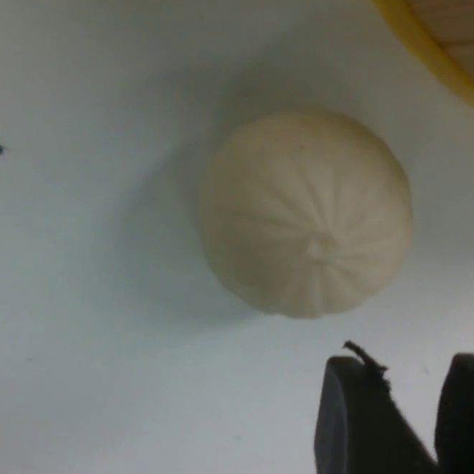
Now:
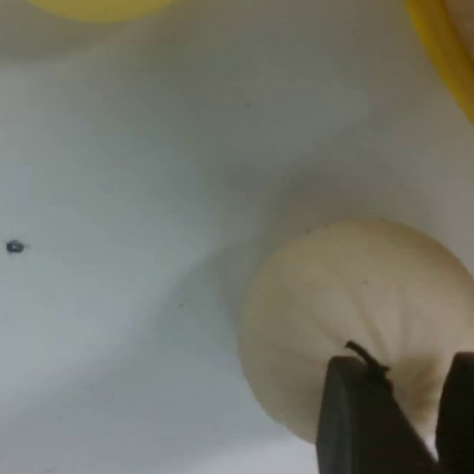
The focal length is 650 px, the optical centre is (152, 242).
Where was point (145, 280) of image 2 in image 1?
[112, 178]
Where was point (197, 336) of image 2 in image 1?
[159, 229]
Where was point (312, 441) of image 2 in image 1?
[256, 301]
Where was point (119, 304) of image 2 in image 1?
[89, 201]
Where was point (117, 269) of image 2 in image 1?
[86, 168]
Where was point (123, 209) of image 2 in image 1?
[91, 113]
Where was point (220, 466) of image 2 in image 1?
[181, 348]
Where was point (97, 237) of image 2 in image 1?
[68, 138]
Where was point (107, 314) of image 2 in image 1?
[78, 210]
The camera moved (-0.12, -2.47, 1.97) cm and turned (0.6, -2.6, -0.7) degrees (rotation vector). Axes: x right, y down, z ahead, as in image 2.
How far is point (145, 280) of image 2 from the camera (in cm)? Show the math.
In image 1: (112, 178)
Lens distortion: small
With the camera's turn undone = (112, 178) rotated by (-0.6, 2.6, 0.7) degrees = (142, 185)
Disparity in y = 185 - 280 = -95 px
Pixels from centre = 185 - 242 = -57 px
Depth = (focal length · move down - pixels from centre · move ahead) / disparity = (650 · (-2.47) - (-57) · 1.97) / (-95) = (-1605.5 - (-112.29)) / (-95) = -1493.21 / (-95) = 15.7 cm
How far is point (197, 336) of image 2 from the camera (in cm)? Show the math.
In image 1: (159, 229)
Lens distortion: small
With the camera's turn undone = (159, 229) rotated by (-0.6, 2.6, 0.7) degrees = (189, 236)
Disparity in y = 236 - 336 = -100 px
Pixels from centre = 236 - 242 = -6 px
Depth = (focal length · move down - pixels from centre · move ahead) / disparity = (650 · (-2.47) - (-6) · 1.97) / (-100) = (-1605.5 - (-11.82)) / (-100) = -1593.68 / (-100) = 15.9 cm
